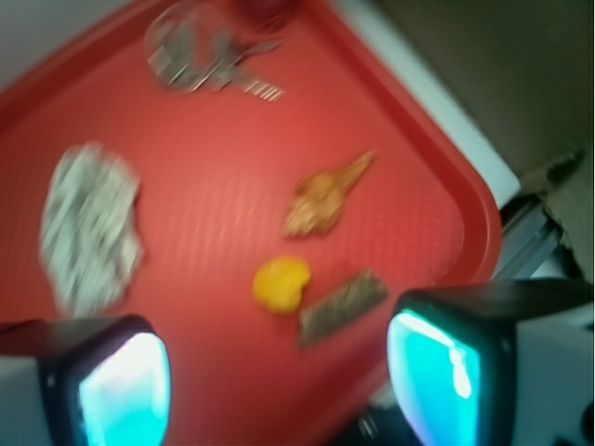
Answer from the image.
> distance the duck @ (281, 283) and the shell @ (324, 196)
Best guess: 0.056 m.
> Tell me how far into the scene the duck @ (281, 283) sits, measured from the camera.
It's 0.173 m away.
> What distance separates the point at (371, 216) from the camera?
About 0.207 m.
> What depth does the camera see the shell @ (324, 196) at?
Depth: 0.180 m.
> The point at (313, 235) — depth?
Looks like 0.202 m.
